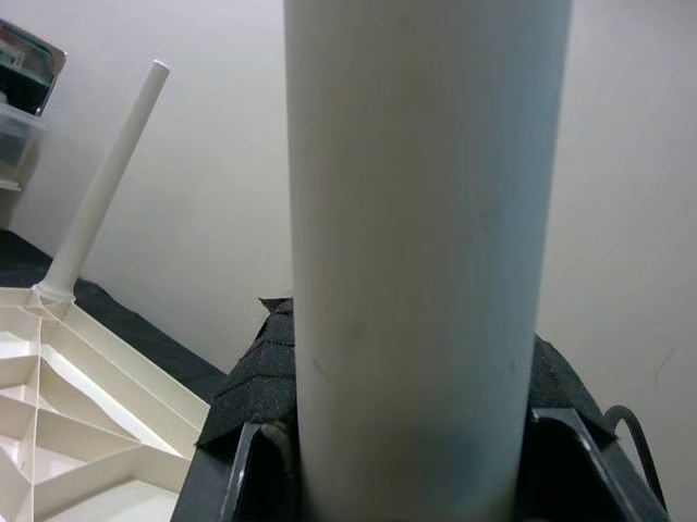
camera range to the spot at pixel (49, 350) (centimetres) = 54.3
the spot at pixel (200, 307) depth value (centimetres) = 83.8
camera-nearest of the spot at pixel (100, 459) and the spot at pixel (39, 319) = spot at pixel (100, 459)
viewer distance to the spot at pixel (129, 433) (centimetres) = 44.3
